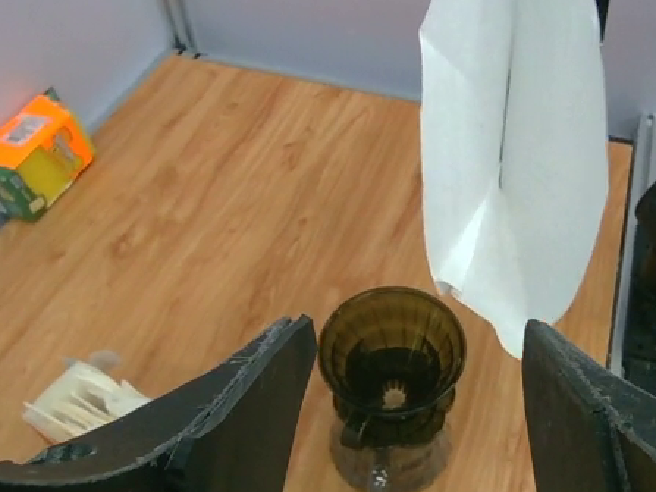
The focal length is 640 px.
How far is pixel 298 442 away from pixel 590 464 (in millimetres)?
529

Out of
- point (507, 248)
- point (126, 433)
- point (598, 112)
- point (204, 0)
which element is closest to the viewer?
point (126, 433)

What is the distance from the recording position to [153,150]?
2.889 feet

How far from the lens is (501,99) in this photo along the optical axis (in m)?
0.195

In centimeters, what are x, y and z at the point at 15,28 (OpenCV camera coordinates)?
(-36.0, -25.3, 79.8)

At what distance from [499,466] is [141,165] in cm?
58.3

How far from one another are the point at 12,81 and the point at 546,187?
78.1cm

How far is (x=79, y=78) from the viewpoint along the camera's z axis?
0.908m

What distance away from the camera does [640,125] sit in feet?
2.753

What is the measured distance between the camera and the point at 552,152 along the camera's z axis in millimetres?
185

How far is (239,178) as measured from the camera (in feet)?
2.732

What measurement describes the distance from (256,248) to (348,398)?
352 millimetres

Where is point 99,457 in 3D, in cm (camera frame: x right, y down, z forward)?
(-2.6, 2.4, 7.5)

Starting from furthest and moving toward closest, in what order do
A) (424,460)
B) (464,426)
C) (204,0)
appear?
(204,0)
(464,426)
(424,460)

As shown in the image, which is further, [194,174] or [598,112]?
[194,174]

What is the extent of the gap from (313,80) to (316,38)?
2.89 inches

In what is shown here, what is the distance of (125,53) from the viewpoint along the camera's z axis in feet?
3.204

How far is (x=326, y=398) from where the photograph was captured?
2.023ft

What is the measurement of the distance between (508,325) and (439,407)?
0.928ft

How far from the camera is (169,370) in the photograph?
2.147 feet

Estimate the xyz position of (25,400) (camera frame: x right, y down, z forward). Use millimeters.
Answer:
(-287, 149, 649)

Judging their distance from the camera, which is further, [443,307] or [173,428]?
[443,307]

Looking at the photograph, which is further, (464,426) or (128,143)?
(128,143)
